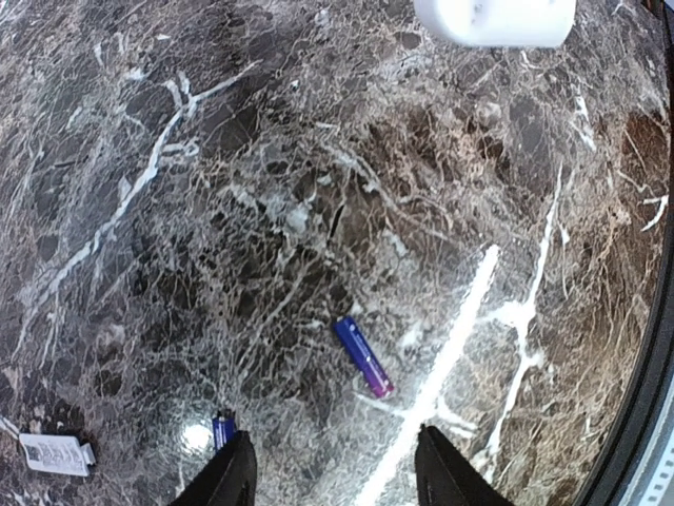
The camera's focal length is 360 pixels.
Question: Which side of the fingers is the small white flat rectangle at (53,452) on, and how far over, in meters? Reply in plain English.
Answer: The horizontal offset in the image from the tool tip to the small white flat rectangle at (53,452) is 0.160 meters left.

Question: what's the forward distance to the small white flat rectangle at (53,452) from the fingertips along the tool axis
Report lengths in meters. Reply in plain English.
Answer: The small white flat rectangle at (53,452) lies ahead of the gripper tips, along the gripper axis, by 0.021 meters.

